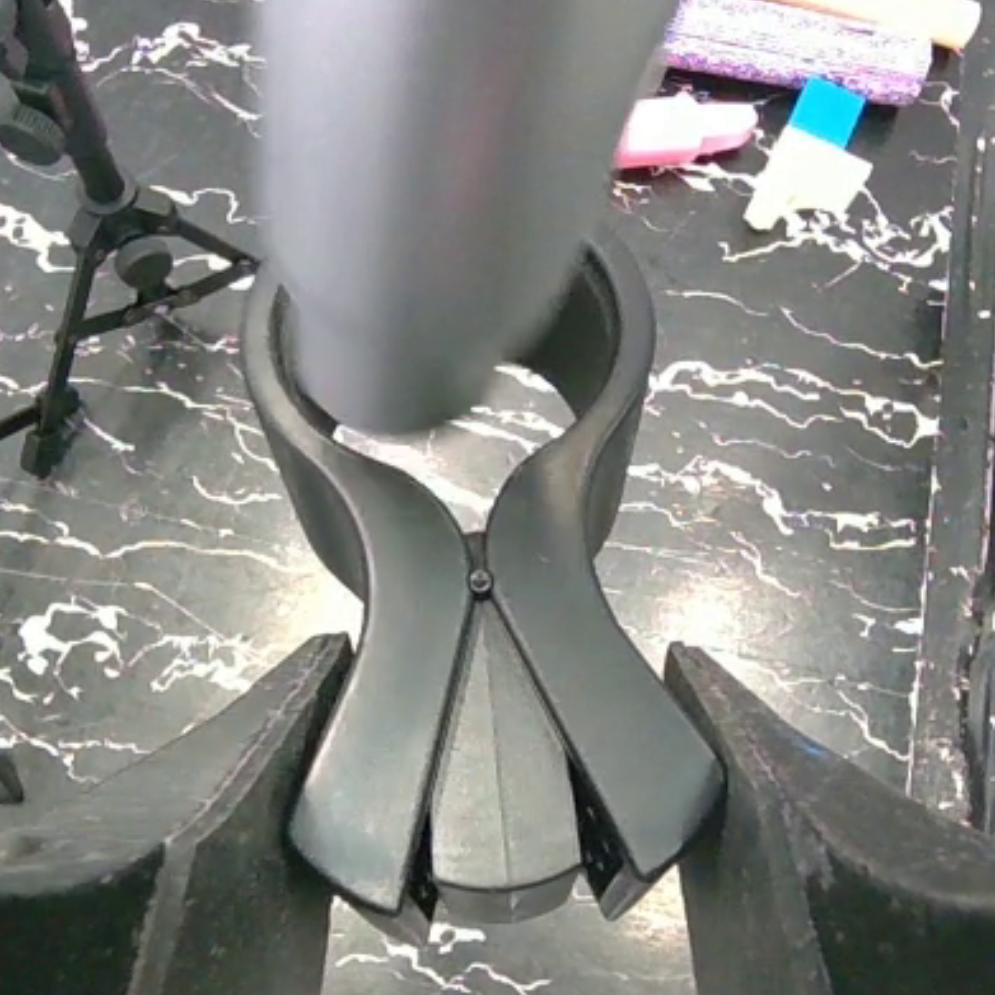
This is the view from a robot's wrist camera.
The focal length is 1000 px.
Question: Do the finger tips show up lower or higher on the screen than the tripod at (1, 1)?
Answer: lower

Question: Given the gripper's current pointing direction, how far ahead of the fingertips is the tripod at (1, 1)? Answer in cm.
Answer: roughly 21.4 cm

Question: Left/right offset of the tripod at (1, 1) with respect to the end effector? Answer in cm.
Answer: left 14.6 cm

